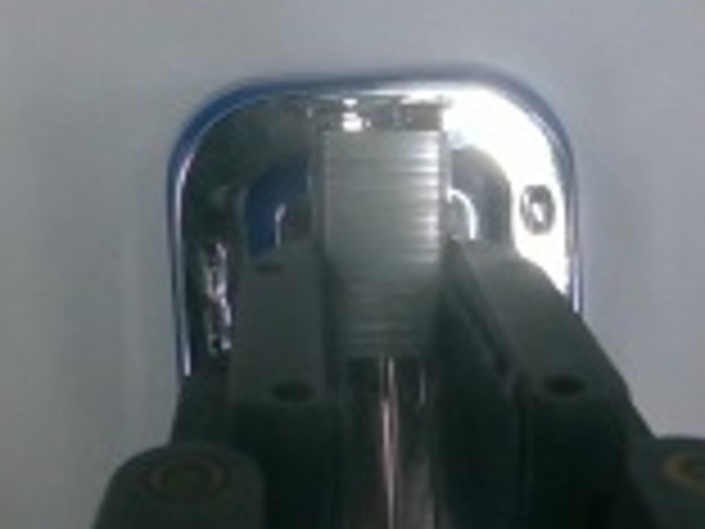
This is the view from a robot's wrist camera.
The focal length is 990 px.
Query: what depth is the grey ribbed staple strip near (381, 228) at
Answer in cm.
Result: ~9.7 centimeters
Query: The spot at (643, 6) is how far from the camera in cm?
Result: ~14.6 centimeters
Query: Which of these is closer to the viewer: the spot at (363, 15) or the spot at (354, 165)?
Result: the spot at (354, 165)
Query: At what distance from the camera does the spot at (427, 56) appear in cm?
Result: ~14.6 centimeters
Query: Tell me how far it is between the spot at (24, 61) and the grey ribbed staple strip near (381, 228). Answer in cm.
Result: ~7.6 centimeters
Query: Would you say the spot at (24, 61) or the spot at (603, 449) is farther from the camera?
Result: the spot at (24, 61)
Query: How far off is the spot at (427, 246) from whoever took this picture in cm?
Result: ~9.7 centimeters
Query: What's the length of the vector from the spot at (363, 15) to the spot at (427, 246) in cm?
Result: ~6.0 centimeters
